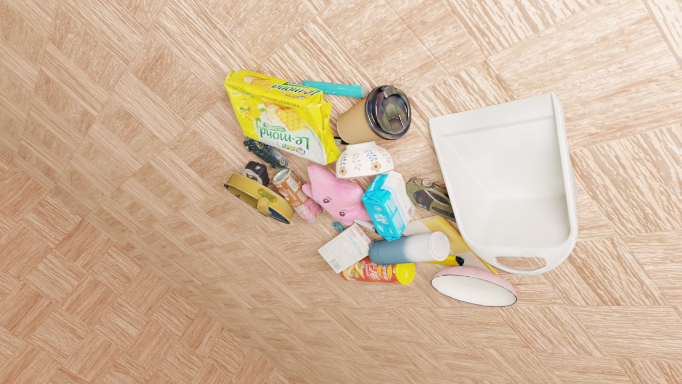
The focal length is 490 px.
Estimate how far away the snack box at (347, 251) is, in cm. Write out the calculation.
Opposite edges: (328, 264), (367, 235)
Real span across the line of sight ≈ 12.5 cm
Span in pixels = √((367 − 328)² + (264 − 235)²) = 49 px
Depth = focal length × real span ÷ span in pixels = 490 × 12.5 ÷ 49 = 125.0 cm
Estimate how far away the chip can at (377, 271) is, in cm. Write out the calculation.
Opposite edges: (340, 272), (413, 277)
Real span across the line of sight ≈ 19.4 cm
Span in pixels = √((413 − 340)² + (277 − 272)²) = 73 px
Depth = focal length × real span ÷ span in pixels = 490 × 19.4 ÷ 73 = 130.2 cm
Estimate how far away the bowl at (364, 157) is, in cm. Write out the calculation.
Opposite edges: (335, 167), (392, 159)
Real span across the line of sight ≈ 11.1 cm
Span in pixels = √((392 − 335)² + (167 − 159)²) = 58 px
Depth = focal length × real span ÷ span in pixels = 490 × 11.1 ÷ 58 = 93.8 cm
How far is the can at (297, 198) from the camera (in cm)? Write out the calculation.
Opposite edges: (278, 171), (316, 220)
Real span across the line of sight ≈ 15.2 cm
Span in pixels = √((316 − 278)² + (220 − 171)²) = 62 px
Depth = focal length × real span ÷ span in pixels = 490 × 15.2 ÷ 62 = 120.1 cm
